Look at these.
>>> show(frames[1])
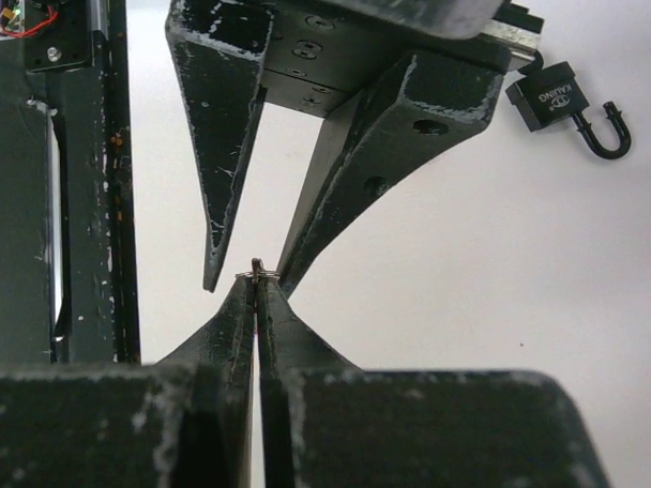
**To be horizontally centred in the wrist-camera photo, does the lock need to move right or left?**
Left.

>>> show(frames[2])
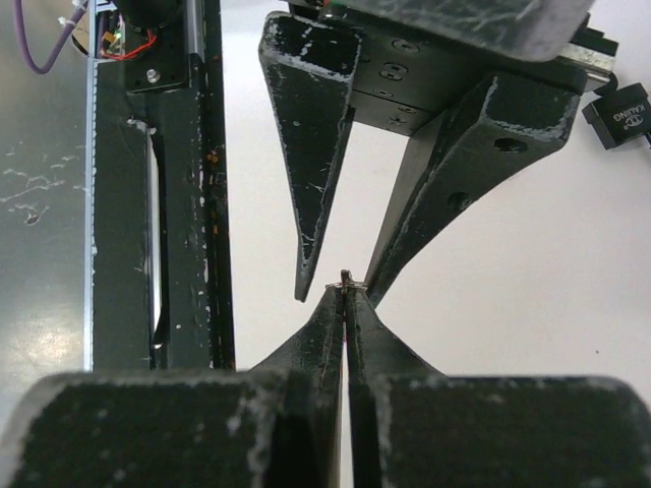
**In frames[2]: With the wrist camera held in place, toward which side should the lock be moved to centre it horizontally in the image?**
Left.

